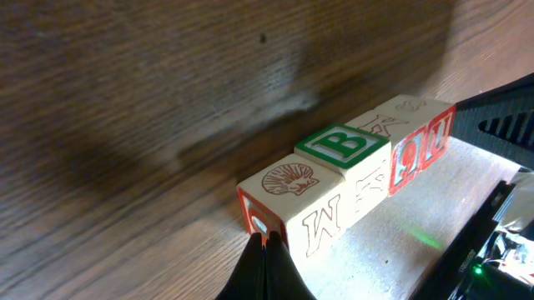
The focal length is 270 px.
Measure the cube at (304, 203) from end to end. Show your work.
Real span: about 4.3 cm
Edges: (252, 233), (344, 180)
Span in the image = sqrt((344 - 252)^2 + (233 - 180)^2) = 106 px
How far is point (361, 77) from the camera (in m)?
0.136
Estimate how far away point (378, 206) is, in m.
0.196
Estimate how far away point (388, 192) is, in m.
0.125
